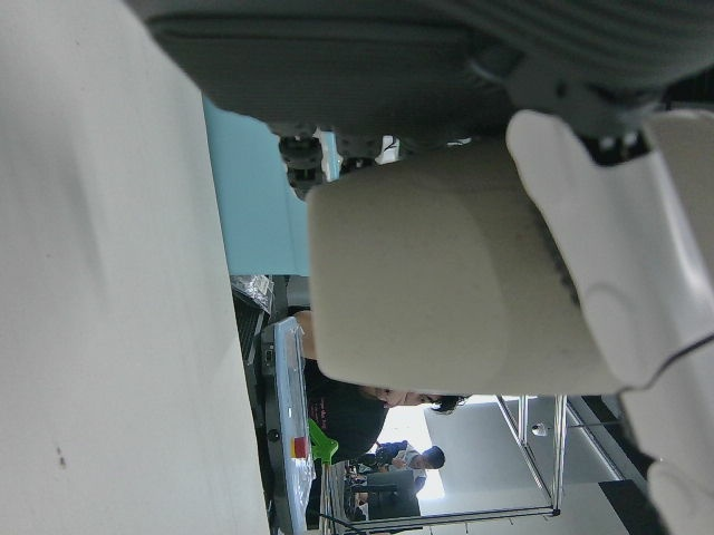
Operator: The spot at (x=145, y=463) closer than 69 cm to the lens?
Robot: Yes.
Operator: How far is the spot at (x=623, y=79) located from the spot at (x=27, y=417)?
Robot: 23.7 cm.
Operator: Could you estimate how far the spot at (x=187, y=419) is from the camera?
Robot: 38.5 cm.
